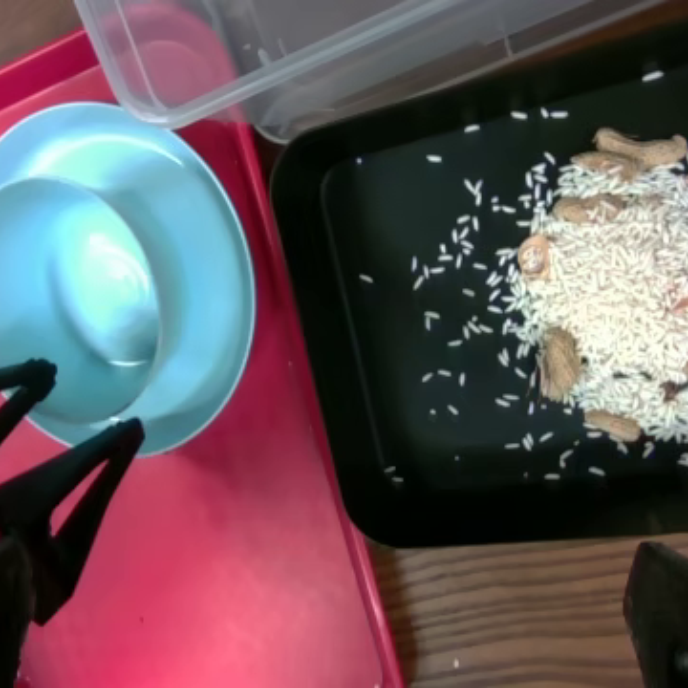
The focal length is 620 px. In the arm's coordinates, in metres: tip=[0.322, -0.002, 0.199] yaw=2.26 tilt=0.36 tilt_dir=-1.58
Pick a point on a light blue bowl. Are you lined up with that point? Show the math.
Light blue bowl: at (107, 270)
Going straight down, the gripper lands at: (455, 334)
Gap right in the picture ≈ -0.186 m
Gap up in the picture ≈ 0.025 m
Picture right, in the arm's axes = (cos(yaw), sin(yaw)) = (cos(2.26), sin(2.26)) = (-0.636, 0.772)
Picture up, in the arm's axes = (-sin(yaw), cos(yaw)) = (-0.772, -0.636)
Move = gap right × picture right + gap up × picture up = -0.186 × (-0.636, 0.772) + 0.025 × (-0.772, -0.636) = (0.099, -0.159) m
Target = tip + move = (0.322, -0.002) + (0.099, -0.159) = (0.421, -0.161) m
Distance to move = √(0.099² + (-0.159)²) = 0.187 m
Lined up (within 0.02 m)? 0.187 ≥ 0.02, so no
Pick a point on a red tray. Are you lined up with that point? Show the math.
Red tray: at (226, 599)
Going straight down, the gripper lands at: (455, 334)
Gap right in the picture ≈ -0.125 m
Gap up in the picture ≈ -0.165 m
Picture right, in the arm's axes = (cos(yaw), sin(yaw)) = (cos(2.26), sin(2.26)) = (-0.636, 0.772)
Picture up, in the arm's axes = (-sin(yaw), cos(yaw)) = (-0.772, -0.636)
Move = gap right × picture right + gap up × picture up = -0.125 × (-0.636, 0.772) + (-0.165) × (-0.772, -0.636) = (0.207, 0.008) m
Target = tip + move = (0.322, -0.002) + (0.207, 0.008) = (0.529, 0.006) m
Distance to move = √(0.207² + 0.008²) = 0.207 m
Lined up (within 0.02 m)? 0.207 ≥ 0.02, so no
